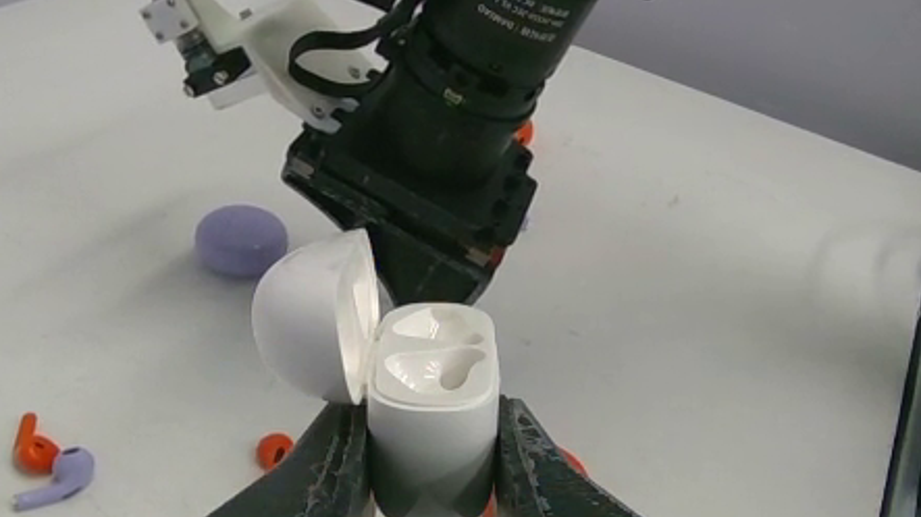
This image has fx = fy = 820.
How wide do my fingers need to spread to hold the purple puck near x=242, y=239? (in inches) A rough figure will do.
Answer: Best guess: 2in.
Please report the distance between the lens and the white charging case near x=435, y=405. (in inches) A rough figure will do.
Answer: The depth is 5in.
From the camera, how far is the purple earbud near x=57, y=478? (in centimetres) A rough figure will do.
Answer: Looks like 32cm.
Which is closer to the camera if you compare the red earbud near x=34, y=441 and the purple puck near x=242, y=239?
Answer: The red earbud is in front.
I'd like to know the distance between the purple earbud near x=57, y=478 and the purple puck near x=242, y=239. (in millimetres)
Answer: 161mm or so.
